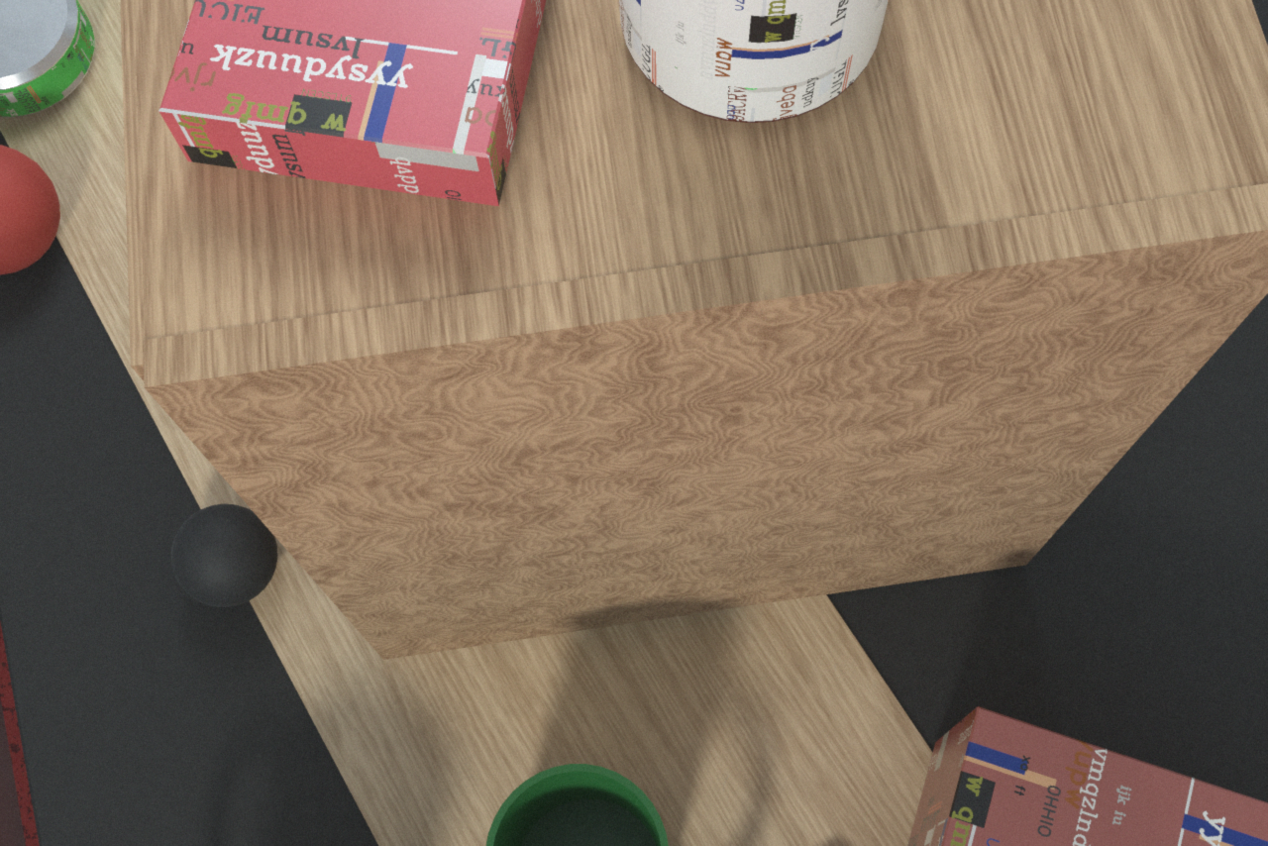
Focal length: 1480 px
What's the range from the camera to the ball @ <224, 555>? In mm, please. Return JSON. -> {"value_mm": 688}
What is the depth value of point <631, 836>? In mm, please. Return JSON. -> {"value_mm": 683}
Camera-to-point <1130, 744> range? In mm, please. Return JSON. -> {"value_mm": 699}
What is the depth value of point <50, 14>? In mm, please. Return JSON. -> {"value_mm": 810}
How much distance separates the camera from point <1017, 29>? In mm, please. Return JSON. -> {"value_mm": 420}
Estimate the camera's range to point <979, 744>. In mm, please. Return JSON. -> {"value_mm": 599}
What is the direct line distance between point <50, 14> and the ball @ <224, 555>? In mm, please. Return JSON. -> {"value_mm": 336}
